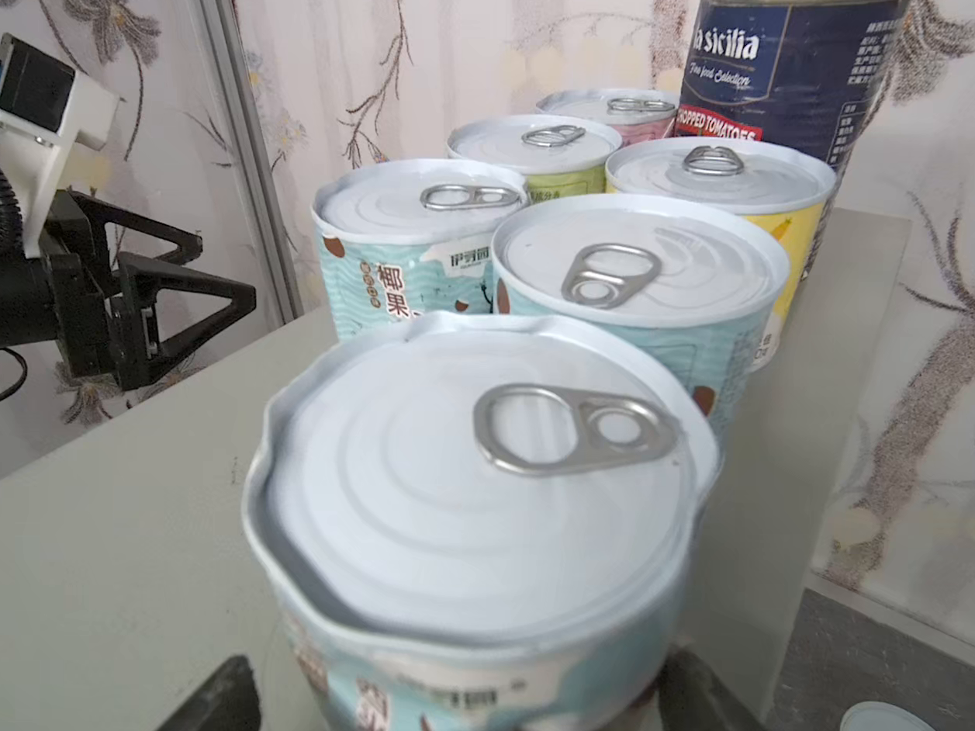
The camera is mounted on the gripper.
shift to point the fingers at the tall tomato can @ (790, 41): 12 cm to the right, then 11 cm up
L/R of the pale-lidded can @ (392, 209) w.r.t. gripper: left
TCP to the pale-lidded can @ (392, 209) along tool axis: 12 cm
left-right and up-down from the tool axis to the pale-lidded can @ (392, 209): 2 cm to the left, then 6 cm up
